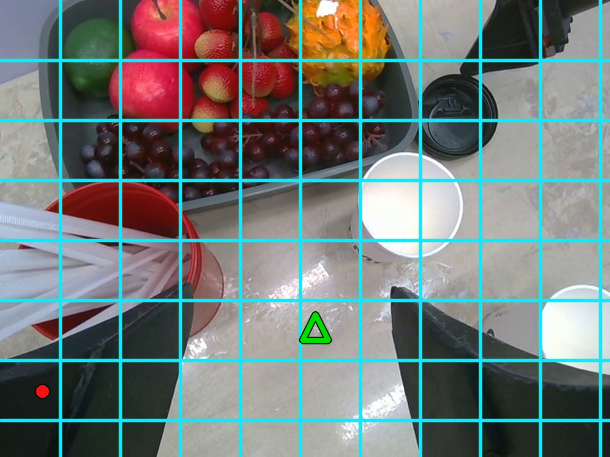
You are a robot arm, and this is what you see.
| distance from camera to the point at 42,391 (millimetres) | 63 |
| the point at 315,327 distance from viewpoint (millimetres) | 374 |
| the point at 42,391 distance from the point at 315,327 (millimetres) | 323 |
